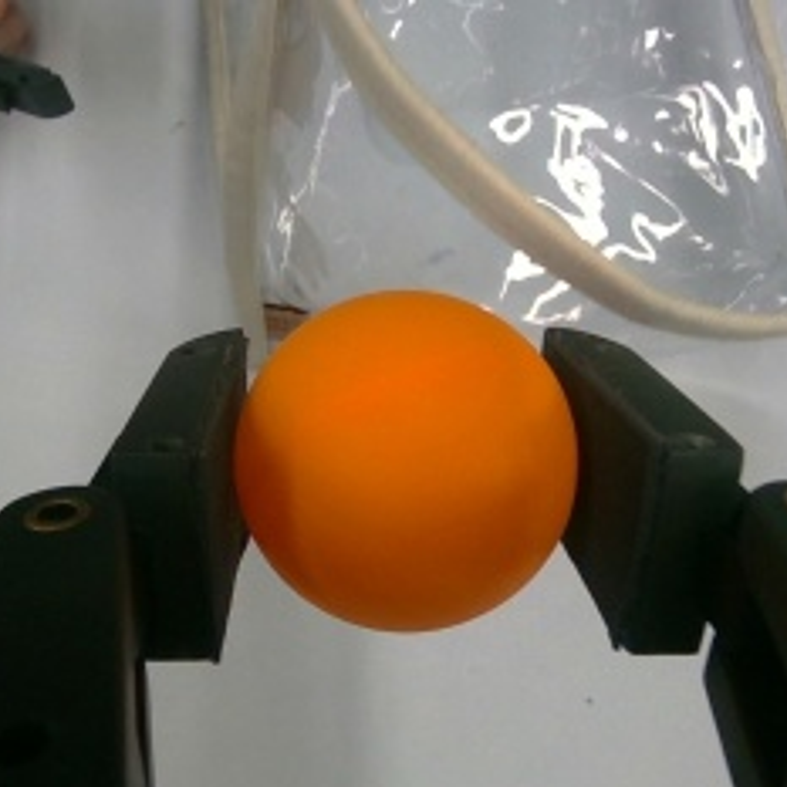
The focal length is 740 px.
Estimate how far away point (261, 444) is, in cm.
9.2
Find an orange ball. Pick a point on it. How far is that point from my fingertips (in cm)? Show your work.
Where the fingertips would meet: pixel (401, 447), depth: about 11.2 cm
Orange ball: pixel (407, 447), depth: about 8.5 cm
Forward = object depth - fingertip depth = 8.5 - 11.2 = -2.7 cm
Right of the fingertips: about -0.1 cm
Down from the fingertips: about -0.2 cm
Distance = sqrt(forward^2 + right^2 + down^2) = sqrt((-2.7)^2 + (-0.1)^2 + (-0.2)^2) = 2.7 cm
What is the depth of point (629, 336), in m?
0.310
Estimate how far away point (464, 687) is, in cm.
29.3
